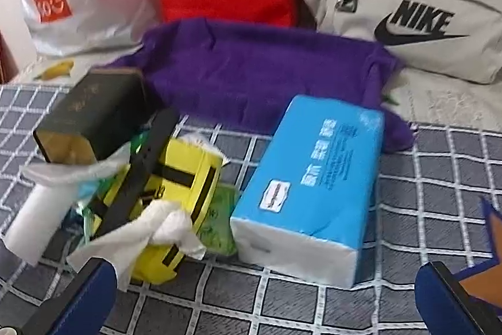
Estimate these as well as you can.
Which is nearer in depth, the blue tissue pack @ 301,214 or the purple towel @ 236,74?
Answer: The blue tissue pack.
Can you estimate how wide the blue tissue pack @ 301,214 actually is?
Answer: About 85 mm.
